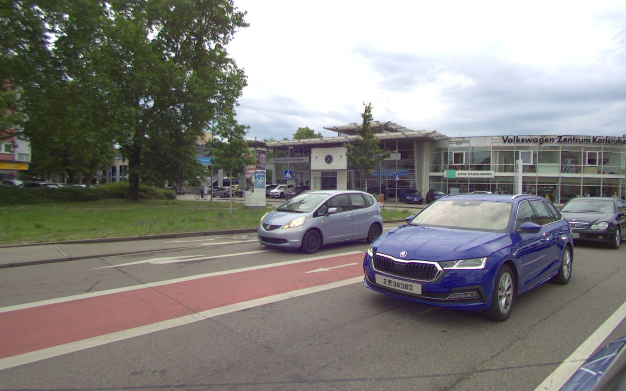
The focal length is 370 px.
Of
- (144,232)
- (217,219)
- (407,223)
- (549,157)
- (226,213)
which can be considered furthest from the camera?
(549,157)

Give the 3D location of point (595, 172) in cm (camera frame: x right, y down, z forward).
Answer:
(2916, -225, 3925)

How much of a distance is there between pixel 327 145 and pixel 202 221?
39.3 metres

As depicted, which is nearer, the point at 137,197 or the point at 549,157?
the point at 137,197

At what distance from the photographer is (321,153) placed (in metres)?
47.8

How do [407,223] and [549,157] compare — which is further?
[549,157]

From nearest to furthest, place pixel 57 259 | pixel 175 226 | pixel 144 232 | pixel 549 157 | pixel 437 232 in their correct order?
pixel 437 232 < pixel 57 259 < pixel 144 232 < pixel 175 226 < pixel 549 157

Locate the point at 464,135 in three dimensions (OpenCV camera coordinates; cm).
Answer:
(1680, -643, 4158)

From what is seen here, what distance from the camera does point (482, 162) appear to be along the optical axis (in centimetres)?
4678

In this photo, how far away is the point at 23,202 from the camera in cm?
2257

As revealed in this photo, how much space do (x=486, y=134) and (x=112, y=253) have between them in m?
40.8

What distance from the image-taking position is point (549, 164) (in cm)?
3940

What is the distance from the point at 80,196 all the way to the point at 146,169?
5253 millimetres

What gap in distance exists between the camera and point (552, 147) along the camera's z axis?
40.4 m

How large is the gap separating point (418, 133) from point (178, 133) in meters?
24.3

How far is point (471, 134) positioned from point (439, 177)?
21.1ft

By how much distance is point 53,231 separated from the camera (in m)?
11.2

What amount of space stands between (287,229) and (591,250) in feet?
25.7

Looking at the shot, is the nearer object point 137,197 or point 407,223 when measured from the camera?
point 407,223

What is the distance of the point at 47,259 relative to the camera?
287 inches

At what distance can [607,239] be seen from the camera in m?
10.3

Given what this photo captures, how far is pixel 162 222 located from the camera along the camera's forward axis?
14.8 meters

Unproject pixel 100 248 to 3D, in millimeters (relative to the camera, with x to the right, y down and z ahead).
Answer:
(-5178, 1231, 8758)
